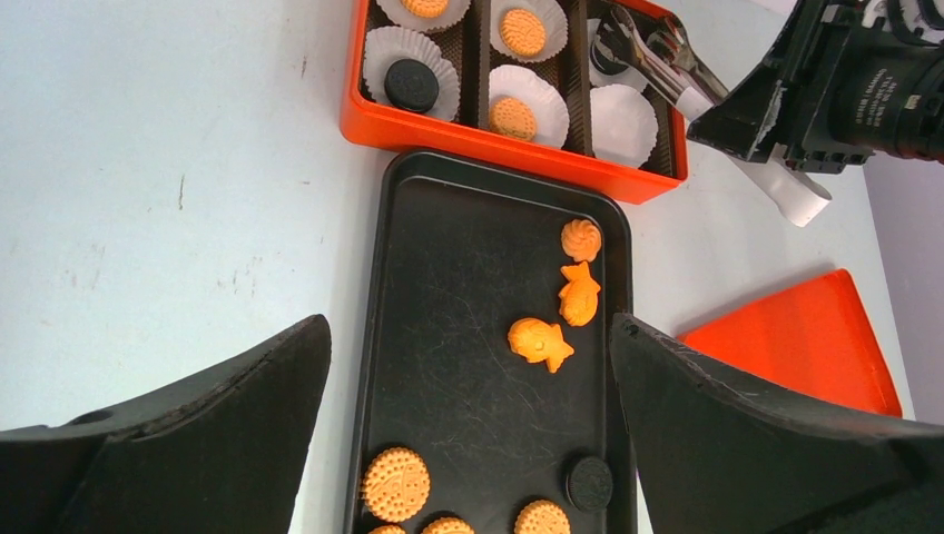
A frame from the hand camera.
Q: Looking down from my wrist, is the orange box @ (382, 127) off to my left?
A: Yes.
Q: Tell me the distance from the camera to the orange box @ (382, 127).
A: Approx. 358 mm.
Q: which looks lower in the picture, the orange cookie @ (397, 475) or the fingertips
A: The orange cookie @ (397, 475).
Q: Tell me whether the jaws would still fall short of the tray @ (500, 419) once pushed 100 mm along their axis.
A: No.
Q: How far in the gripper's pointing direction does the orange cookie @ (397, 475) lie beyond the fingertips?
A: Approx. 21 mm.
